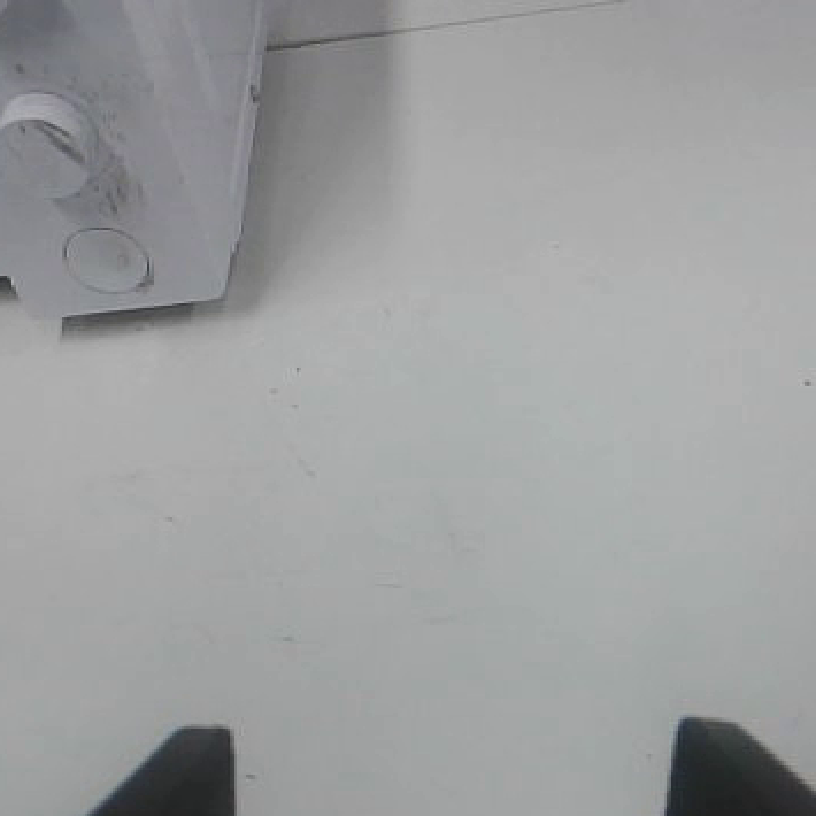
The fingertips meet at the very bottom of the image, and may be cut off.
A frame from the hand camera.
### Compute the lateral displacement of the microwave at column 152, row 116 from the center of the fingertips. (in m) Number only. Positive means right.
-0.108

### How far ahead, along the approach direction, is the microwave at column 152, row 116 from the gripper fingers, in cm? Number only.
38.0

